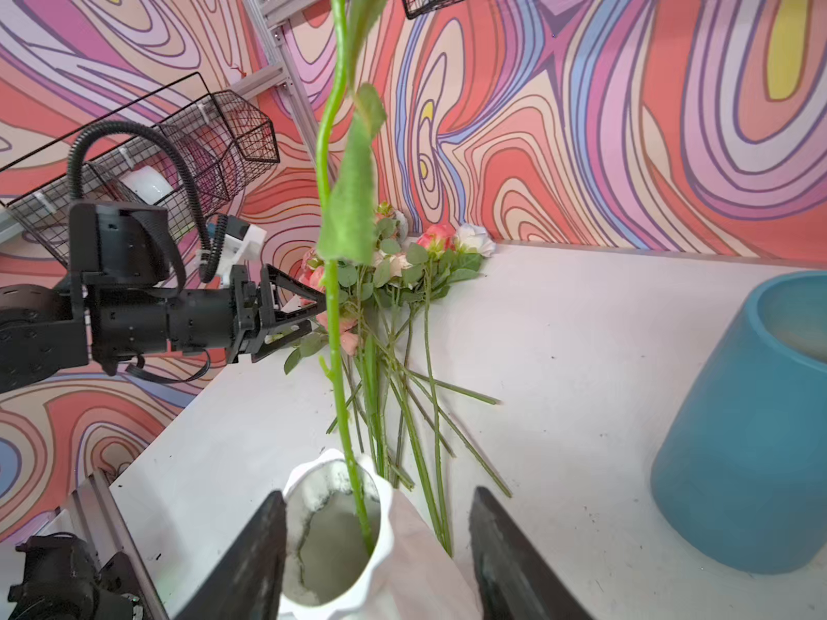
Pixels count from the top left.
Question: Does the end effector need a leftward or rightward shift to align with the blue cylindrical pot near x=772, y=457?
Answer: right

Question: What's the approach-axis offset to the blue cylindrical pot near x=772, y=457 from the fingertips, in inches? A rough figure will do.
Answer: roughly 3 in

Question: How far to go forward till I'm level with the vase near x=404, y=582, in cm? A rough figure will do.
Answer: roughly 3 cm

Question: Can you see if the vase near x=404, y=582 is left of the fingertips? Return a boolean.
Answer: false

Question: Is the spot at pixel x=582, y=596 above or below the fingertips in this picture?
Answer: below

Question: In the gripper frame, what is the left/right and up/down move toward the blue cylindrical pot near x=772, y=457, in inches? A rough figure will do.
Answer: right by 9 in, down by 3 in

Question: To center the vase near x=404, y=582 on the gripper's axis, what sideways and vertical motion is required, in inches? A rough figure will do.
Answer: right by 1 in, down by 4 in

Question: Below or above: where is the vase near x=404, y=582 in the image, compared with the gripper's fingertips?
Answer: below

